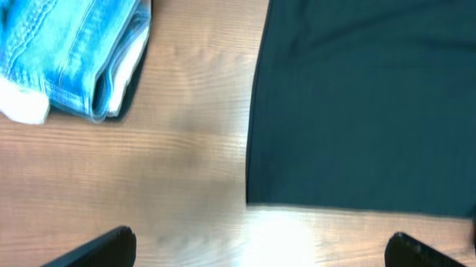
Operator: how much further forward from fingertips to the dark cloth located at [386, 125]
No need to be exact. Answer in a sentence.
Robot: The dark cloth located at [386, 125] lies ahead of the gripper tips, along the gripper axis, by 32 centimetres.
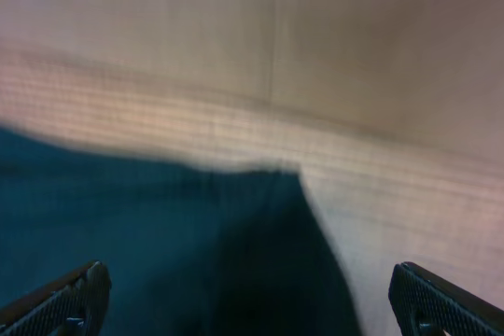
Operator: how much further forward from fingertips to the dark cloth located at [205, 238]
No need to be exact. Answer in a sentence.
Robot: The dark cloth located at [205, 238] lies ahead of the gripper tips, along the gripper axis, by 8 centimetres.
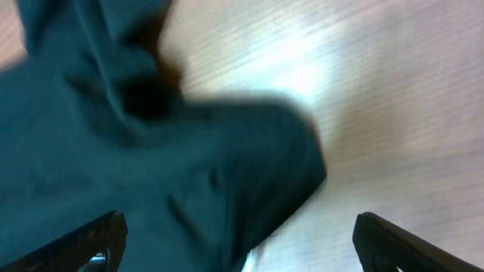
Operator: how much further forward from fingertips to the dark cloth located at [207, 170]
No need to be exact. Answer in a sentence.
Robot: The dark cloth located at [207, 170] lies ahead of the gripper tips, along the gripper axis, by 9 centimetres.
